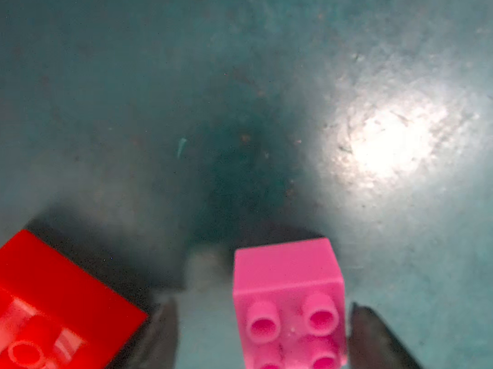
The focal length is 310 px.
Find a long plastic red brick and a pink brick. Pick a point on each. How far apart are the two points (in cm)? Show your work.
Long plastic red brick: pixel (35, 325), depth ≈ 7.8 cm
Pink brick: pixel (288, 289), depth ≈ 7.7 cm
Difference across the image ≈ 6.5 cm
Depth difference = 7.8 − 7.7 = 0.1 cm
Distance = √(difference across the image² + depth difference²) = √(6.5² + 0.1²) = 6.5 cm
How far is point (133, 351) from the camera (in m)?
0.072
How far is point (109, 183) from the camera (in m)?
0.093
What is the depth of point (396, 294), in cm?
10.9
